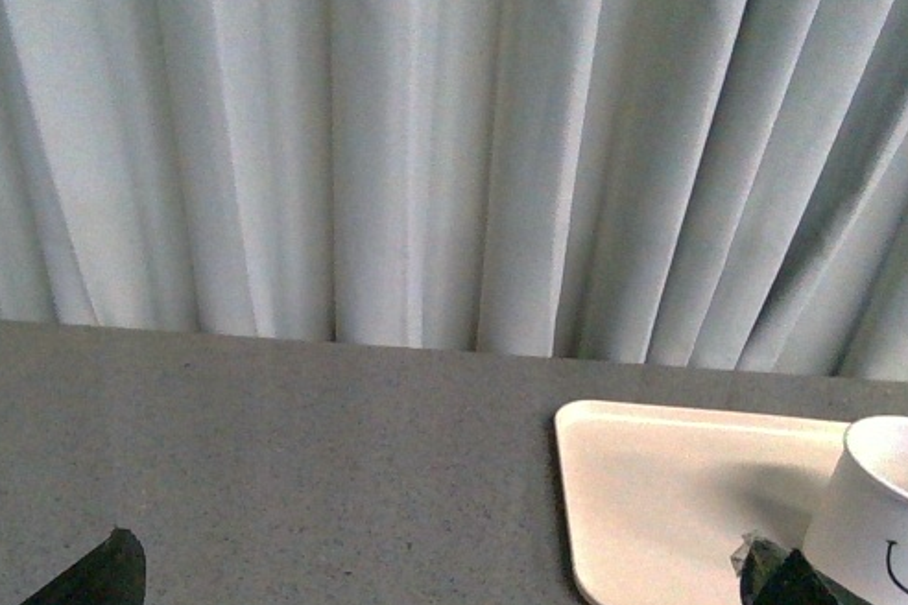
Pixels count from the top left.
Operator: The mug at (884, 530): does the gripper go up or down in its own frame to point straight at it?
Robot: down
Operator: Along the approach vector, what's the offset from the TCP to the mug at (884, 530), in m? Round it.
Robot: 0.19 m
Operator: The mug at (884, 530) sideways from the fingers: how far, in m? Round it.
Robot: right by 0.24 m
